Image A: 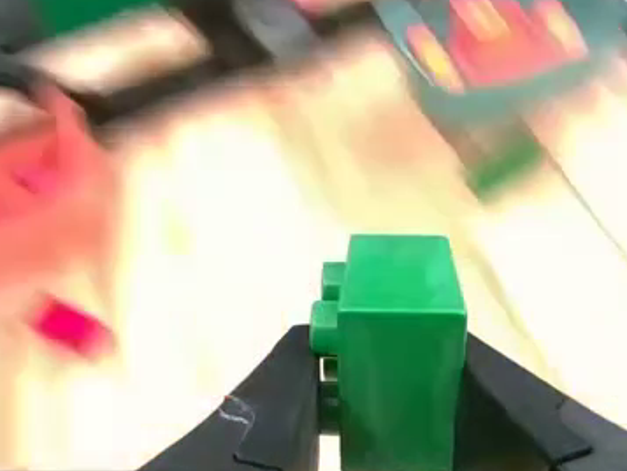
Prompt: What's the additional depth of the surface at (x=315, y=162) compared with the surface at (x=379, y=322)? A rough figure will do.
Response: 470mm

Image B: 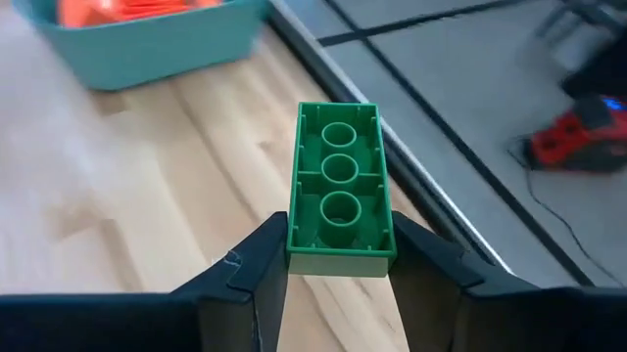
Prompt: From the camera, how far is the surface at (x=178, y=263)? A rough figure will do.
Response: 234mm

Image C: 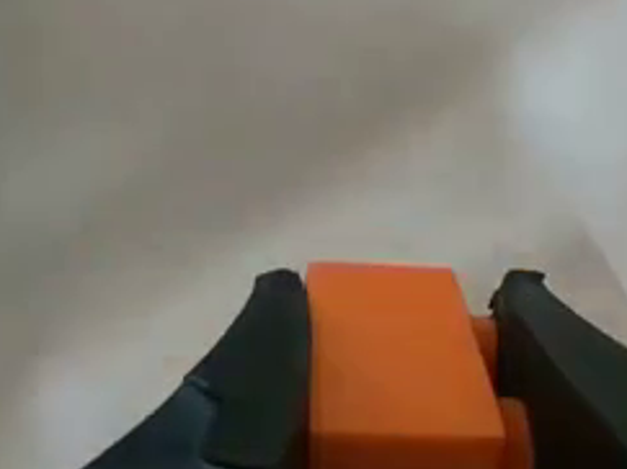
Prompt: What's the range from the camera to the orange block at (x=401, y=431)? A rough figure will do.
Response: 80mm

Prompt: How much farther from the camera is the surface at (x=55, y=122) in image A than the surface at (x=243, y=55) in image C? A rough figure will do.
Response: 344mm

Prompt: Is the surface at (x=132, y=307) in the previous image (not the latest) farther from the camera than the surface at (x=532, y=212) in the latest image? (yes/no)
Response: No

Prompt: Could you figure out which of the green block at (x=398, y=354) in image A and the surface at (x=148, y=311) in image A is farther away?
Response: The surface at (x=148, y=311) in image A

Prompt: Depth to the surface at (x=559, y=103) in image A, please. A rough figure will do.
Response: 520mm

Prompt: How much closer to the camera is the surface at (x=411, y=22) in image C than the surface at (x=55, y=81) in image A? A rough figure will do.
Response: 334mm

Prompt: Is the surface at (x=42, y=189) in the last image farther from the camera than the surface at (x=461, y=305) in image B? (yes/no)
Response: Yes

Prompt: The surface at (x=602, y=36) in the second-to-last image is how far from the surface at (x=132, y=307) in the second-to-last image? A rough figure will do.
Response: 3387mm

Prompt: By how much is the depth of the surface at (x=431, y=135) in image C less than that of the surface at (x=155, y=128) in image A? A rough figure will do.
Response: 383mm

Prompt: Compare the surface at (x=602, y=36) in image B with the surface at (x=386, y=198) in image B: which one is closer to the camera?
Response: The surface at (x=386, y=198) in image B

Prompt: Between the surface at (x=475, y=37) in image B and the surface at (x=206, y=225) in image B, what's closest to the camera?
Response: The surface at (x=206, y=225) in image B

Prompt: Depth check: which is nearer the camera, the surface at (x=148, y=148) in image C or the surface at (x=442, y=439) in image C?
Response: The surface at (x=442, y=439) in image C

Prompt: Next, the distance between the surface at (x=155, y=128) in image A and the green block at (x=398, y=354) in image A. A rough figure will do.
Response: 598mm

